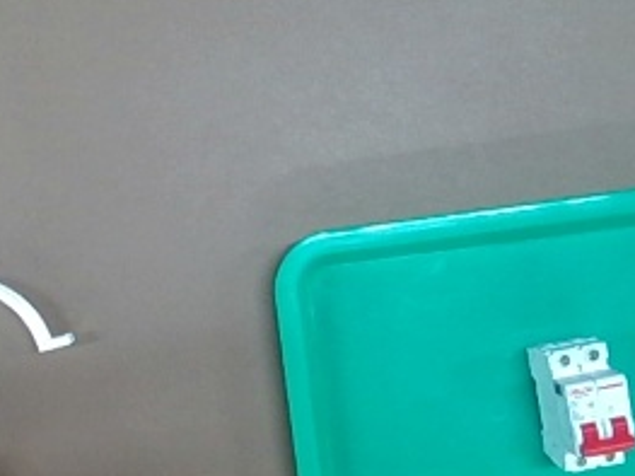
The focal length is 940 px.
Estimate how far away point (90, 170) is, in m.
0.606
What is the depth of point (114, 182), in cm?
60.6
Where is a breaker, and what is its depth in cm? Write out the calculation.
Location: (580, 392)
Edges: (573, 342), (595, 468)
Span in the image = sqrt((595 - 573)**2 + (468 - 342)**2) = 128 px
True span ~ 7.6 cm
Distance from the camera = focal length * true span / span in the image = 940 * 7.6 / 128 = 55.8 cm
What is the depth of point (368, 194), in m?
0.598
